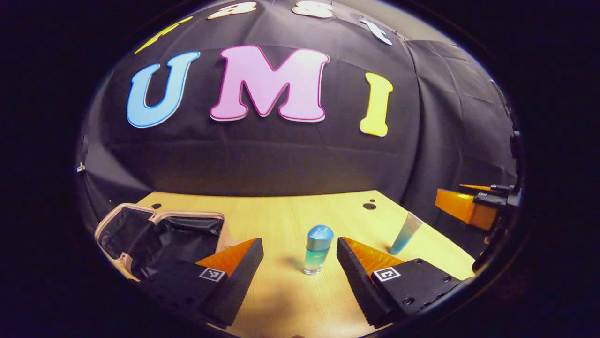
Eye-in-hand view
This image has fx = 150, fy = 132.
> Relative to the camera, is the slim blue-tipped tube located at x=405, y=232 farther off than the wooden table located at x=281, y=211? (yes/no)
No.
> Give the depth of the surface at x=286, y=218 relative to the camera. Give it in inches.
17.2 in.
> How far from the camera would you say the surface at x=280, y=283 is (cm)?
21.2 cm.
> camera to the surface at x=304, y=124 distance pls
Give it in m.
0.447 m.
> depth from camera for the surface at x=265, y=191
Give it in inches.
20.7 in.
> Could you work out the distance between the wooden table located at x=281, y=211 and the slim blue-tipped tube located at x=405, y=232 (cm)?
36.8 cm.
